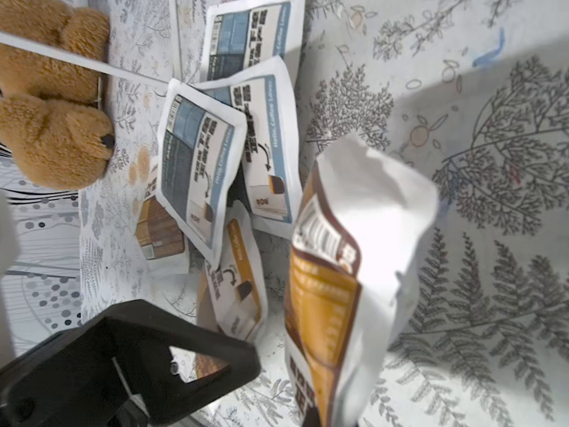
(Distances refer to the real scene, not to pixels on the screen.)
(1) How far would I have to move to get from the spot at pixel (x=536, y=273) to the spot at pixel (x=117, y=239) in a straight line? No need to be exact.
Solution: 51 centimetres
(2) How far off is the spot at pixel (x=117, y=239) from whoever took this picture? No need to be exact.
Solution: 51 centimetres
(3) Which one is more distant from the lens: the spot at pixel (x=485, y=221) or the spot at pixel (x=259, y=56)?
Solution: the spot at pixel (x=259, y=56)
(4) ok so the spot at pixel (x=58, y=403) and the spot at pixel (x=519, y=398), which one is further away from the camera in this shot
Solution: the spot at pixel (x=58, y=403)
